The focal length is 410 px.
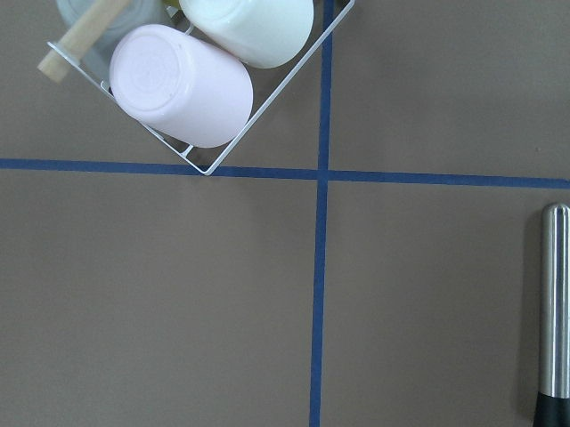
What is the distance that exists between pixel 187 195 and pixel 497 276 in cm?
30.5

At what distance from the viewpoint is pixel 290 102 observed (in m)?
0.404

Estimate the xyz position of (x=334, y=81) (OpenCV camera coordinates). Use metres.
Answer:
(0.048, -0.131, 0.404)

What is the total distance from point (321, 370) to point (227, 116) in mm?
250

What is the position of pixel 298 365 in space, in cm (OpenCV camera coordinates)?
(1.3, 14.1, 39.1)

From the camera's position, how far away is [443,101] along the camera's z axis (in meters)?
0.401

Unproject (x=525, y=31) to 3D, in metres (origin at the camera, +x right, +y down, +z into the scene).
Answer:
(0.235, -0.181, 0.403)

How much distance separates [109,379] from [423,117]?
0.392 meters

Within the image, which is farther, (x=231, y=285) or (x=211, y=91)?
(x=231, y=285)

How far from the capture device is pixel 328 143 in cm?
40.1

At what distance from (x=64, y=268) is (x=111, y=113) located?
0.157 metres

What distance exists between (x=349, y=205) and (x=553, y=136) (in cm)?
20.8

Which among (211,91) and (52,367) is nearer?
(211,91)

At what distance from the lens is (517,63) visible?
40.2 centimetres

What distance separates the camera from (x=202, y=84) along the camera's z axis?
25.0 centimetres

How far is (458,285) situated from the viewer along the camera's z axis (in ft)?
1.287

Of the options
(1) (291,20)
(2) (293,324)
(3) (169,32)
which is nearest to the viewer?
(3) (169,32)

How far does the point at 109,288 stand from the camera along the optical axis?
1.304ft

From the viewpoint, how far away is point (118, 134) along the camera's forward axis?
0.405m

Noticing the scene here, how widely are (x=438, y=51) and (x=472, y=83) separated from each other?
0.045m

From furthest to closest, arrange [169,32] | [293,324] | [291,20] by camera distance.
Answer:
[293,324] → [291,20] → [169,32]

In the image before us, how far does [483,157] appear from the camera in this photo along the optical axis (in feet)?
1.306
